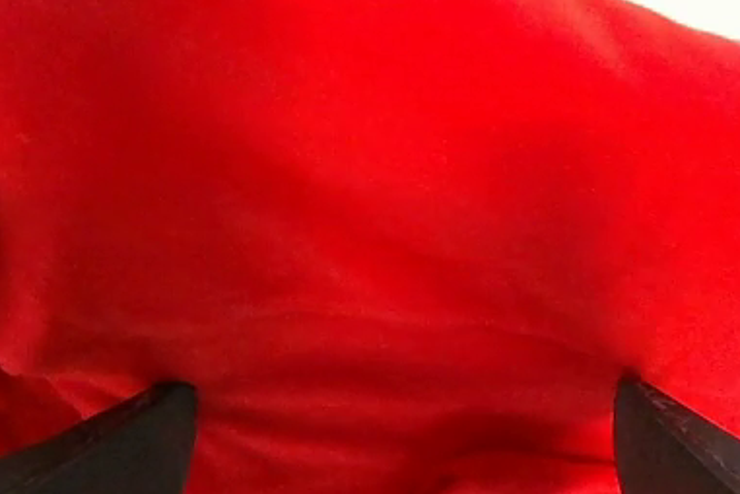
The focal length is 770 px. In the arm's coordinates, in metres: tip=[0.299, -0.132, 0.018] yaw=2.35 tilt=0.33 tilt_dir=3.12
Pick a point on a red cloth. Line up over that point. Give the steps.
Red cloth: at (459, 246)
Going straight down, the gripper lands at: (395, 392)
Error right in the picture ≈ 0.011 m
Error up in the picture ≈ 0.035 m
Picture right, in the arm's axes = (cos(yaw), sin(yaw)) = (cos(2.35), sin(2.35)) = (-0.703, 0.711)
Picture up, in the arm's axes = (-sin(yaw), cos(yaw)) = (-0.711, -0.703)
Move = error right × picture right + error up × picture up = 0.011 × (-0.703, 0.711) + 0.035 × (-0.711, -0.703) = (-0.033, -0.017) m
Goal = tip + move = (0.299, -0.132) + (-0.033, -0.017) = (0.266, -0.149) m
Distance to move = √((-0.033)² + (-0.017)²) = 0.037 m
Lined up to begin with (within 0.02 m)? 0.037 ≥ 0.02, so no
